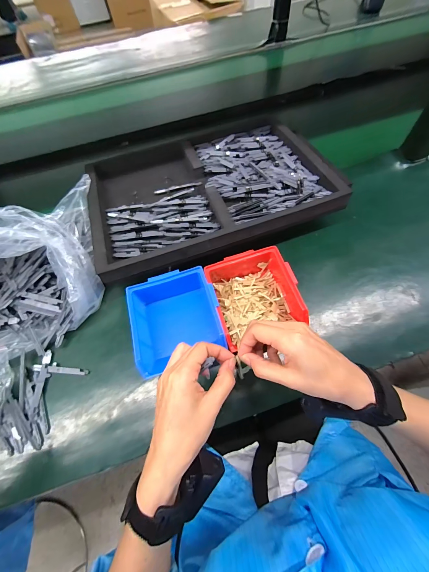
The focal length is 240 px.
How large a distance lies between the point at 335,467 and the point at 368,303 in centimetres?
27.6

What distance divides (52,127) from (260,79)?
0.786 meters

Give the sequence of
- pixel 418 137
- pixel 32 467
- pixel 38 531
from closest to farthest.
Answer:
pixel 32 467 → pixel 418 137 → pixel 38 531

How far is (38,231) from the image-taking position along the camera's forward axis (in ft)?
1.190

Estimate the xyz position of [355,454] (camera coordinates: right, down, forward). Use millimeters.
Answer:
(255, 306, 444)

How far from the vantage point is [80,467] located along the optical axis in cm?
33.2

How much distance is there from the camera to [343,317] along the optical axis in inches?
15.64

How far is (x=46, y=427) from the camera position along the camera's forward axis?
1.159 feet

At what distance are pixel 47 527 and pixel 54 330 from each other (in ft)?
3.145

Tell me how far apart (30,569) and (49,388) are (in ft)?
3.047

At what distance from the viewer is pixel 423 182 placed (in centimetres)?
49.1

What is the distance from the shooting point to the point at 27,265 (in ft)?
1.322

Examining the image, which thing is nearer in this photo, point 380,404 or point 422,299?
point 380,404

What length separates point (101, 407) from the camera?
35.7 cm

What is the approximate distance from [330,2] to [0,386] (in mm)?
1560

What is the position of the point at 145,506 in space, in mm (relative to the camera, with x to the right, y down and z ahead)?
(-60, 192, 214)

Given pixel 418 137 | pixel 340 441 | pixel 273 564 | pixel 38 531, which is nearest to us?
pixel 273 564

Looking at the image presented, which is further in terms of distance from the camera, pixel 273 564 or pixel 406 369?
pixel 406 369

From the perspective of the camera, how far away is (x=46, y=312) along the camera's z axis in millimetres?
402

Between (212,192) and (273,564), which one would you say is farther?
(212,192)

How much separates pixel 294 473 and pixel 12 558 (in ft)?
1.979

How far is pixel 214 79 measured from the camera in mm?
884

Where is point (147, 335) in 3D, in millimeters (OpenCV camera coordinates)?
(-108, 80, 394)
